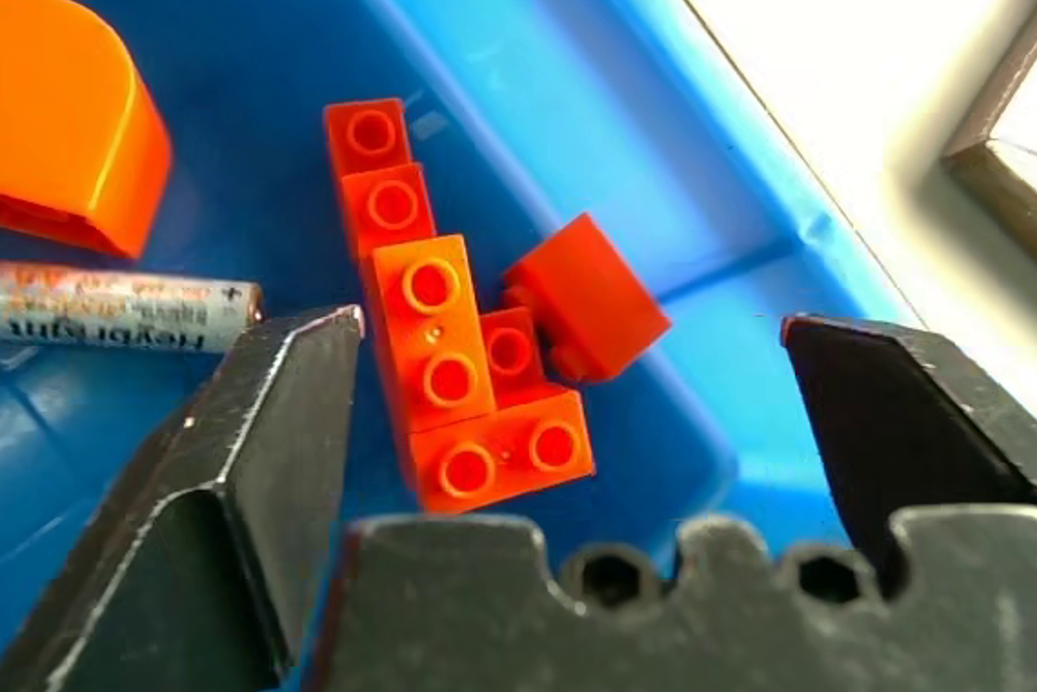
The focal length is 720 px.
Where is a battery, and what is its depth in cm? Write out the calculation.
Location: (106, 308)
Endpoints: (106, 346), (111, 271)
Apparent size = sqrt((111 - 106)**2 + (346 - 271)**2) = 75 px
Physical size ~ 1.5 cm
Distance = focal length * physical size / apparent size = 720 * 1.5 / 75 = 14.4 cm
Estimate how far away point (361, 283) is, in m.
0.151
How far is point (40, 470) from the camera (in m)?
0.139
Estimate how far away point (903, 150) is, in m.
0.197
